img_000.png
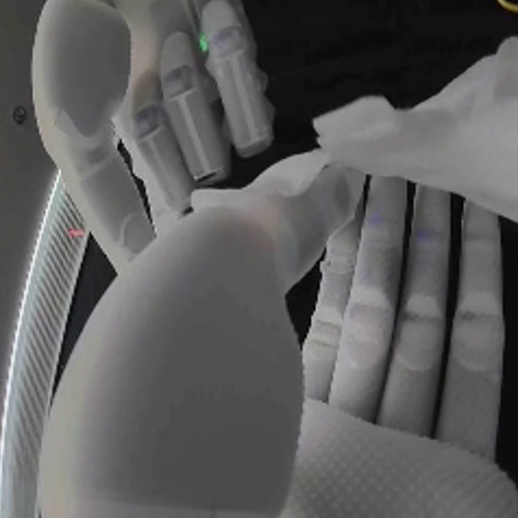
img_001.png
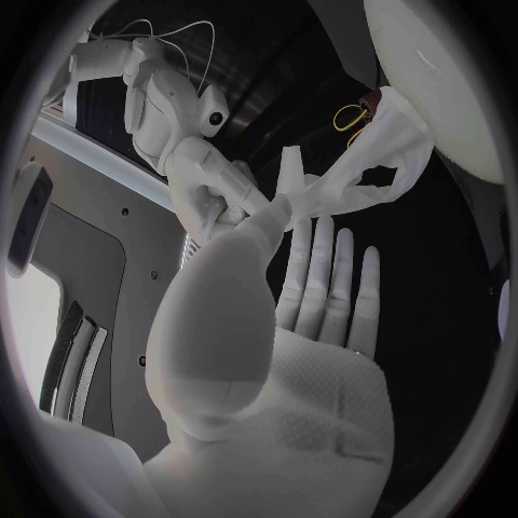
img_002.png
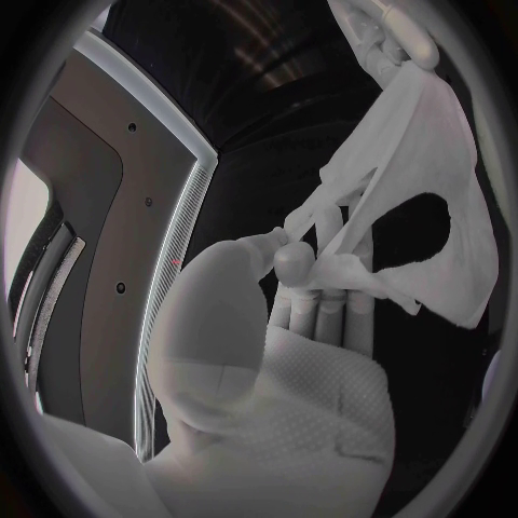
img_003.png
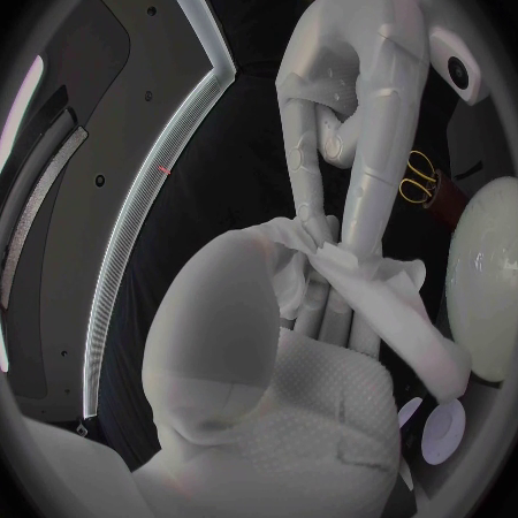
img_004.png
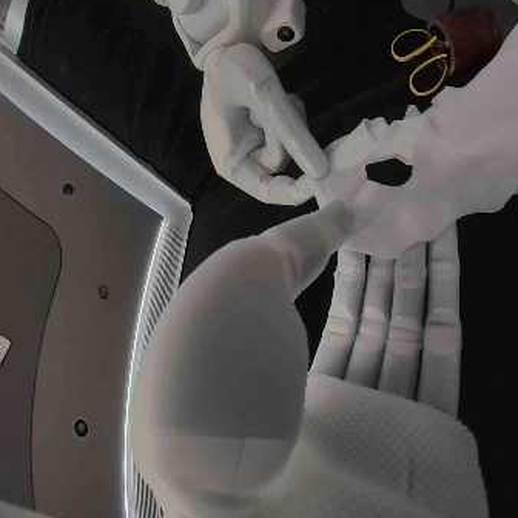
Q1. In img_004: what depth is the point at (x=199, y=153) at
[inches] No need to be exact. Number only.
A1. 56

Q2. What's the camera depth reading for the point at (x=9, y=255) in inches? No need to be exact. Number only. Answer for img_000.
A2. 35

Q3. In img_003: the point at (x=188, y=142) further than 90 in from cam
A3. no

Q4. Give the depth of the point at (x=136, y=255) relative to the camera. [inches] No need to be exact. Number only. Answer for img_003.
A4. 37

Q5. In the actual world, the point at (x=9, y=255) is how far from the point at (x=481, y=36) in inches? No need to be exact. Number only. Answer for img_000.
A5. 62

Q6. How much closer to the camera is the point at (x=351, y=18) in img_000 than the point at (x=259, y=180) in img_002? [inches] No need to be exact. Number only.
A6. 9

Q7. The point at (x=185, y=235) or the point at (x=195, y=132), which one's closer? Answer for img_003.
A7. point at (x=185, y=235)

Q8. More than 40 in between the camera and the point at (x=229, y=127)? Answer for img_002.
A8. yes

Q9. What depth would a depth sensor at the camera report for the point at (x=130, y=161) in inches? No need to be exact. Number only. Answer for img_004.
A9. 52

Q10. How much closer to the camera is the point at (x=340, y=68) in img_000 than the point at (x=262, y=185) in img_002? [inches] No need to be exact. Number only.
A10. 9

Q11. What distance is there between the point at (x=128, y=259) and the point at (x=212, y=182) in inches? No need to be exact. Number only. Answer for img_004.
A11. 28

